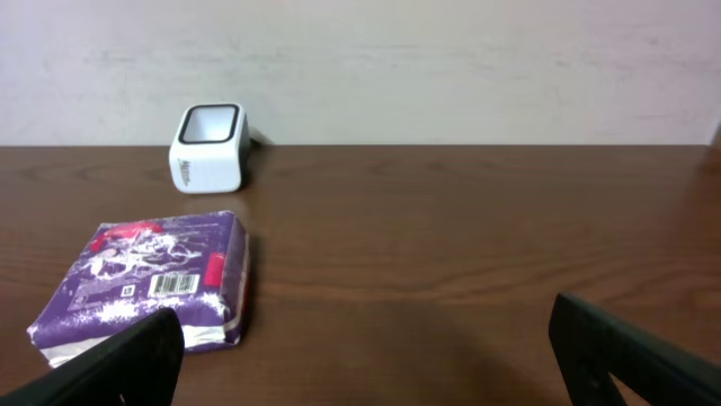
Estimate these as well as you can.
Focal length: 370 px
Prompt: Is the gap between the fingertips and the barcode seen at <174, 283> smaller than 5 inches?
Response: No.

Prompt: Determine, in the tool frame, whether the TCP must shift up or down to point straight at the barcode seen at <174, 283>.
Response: Down.

